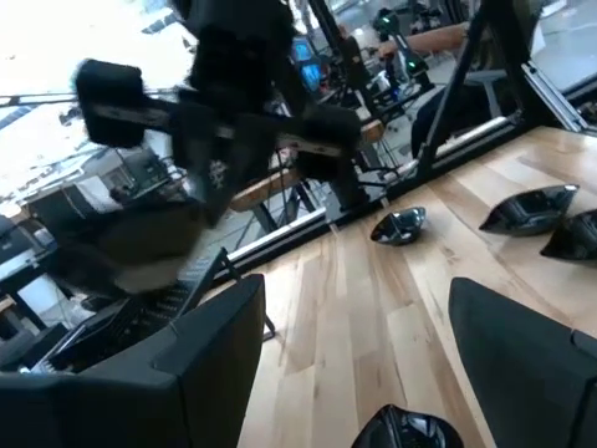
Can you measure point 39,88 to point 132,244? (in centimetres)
495.0
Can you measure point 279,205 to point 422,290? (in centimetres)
159.8
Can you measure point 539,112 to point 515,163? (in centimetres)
16.9
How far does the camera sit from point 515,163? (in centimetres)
60.8
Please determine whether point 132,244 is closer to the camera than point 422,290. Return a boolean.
True
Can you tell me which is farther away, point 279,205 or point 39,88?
point 39,88
